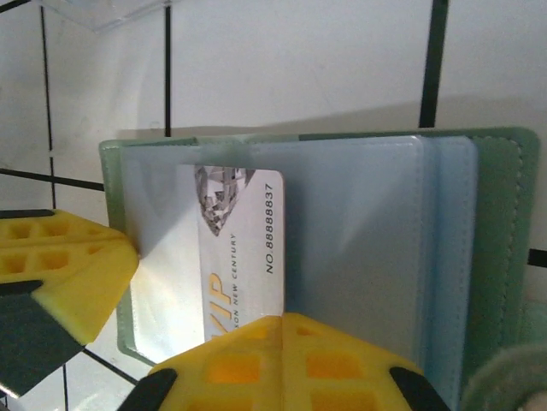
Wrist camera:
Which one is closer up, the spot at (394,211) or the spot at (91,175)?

the spot at (394,211)

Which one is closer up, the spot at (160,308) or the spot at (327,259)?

the spot at (327,259)

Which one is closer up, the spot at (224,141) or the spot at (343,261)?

the spot at (343,261)

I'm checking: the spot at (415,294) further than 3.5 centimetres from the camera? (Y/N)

Y

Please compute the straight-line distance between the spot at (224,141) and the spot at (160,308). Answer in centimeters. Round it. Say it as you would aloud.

eight centimetres

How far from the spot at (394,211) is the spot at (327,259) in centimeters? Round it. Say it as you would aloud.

two centimetres

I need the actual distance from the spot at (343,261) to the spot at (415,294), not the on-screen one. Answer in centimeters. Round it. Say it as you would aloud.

two centimetres

